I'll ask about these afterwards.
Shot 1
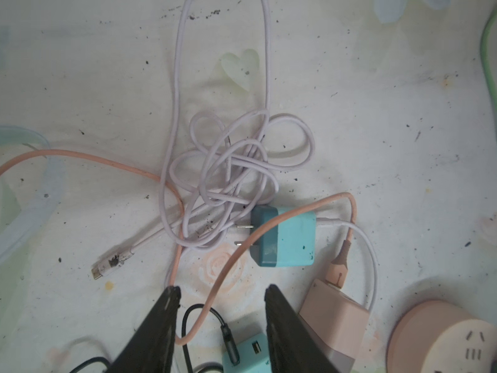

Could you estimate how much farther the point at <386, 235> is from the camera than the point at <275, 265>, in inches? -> It's 2.3 inches deeper.
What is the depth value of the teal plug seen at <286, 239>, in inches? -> Depth: 6.3 inches.
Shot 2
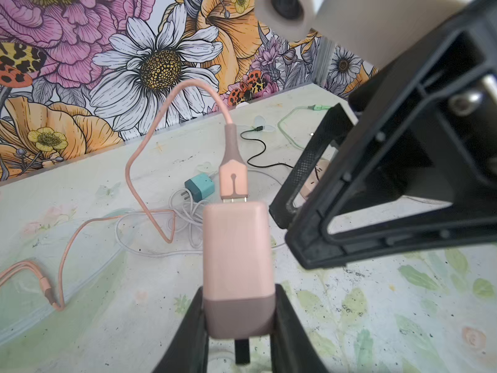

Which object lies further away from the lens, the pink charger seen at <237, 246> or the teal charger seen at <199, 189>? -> The teal charger, by depth.
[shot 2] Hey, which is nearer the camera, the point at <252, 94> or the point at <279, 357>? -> the point at <279, 357>
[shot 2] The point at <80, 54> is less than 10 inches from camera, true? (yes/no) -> No
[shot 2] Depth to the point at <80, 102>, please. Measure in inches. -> 17.2 inches.
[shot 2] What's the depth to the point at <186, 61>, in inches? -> I'd say 20.1 inches.
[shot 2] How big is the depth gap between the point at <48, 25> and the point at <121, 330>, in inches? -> About 3.0 inches.
